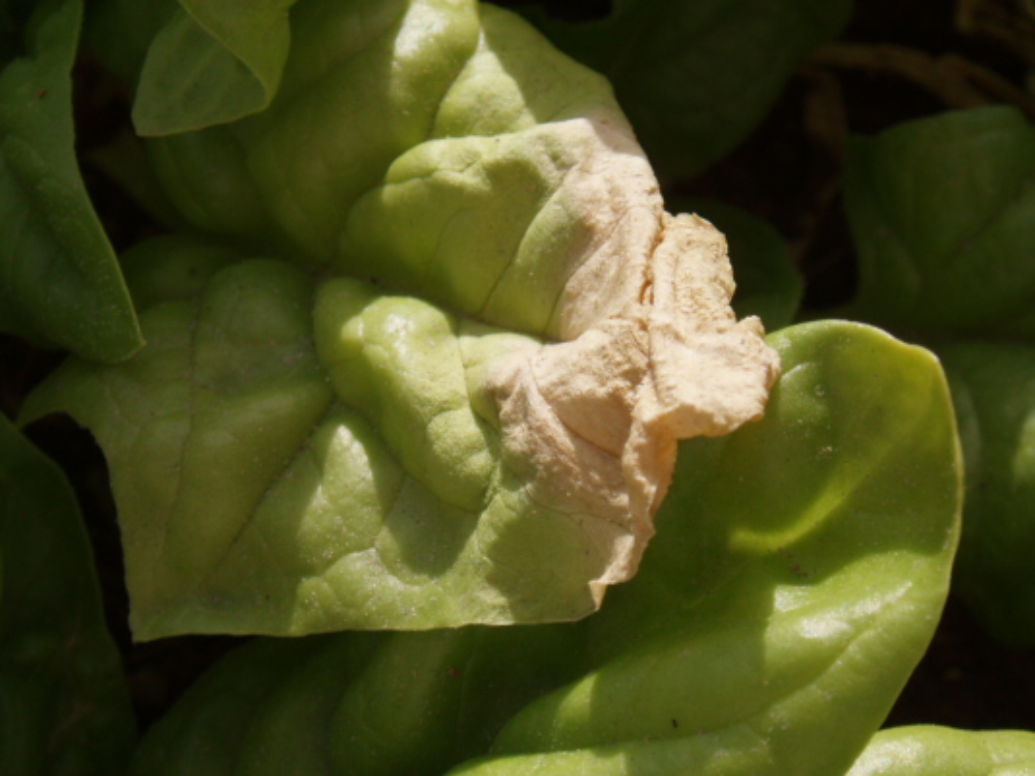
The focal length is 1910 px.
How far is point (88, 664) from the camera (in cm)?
28.3
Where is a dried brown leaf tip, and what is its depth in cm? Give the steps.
Location: (635, 395)
Endpoints: (558, 507), (724, 240)
Apparent span = sqrt((724 - 558)^2 + (507 - 240)^2) = 314 px
True span: about 3.8 cm
Distance from the camera = focal length * true span / apparent span = 1910 * 3.8 / 314 = 23.1 cm
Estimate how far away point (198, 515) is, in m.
0.252
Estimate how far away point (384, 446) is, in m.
0.251
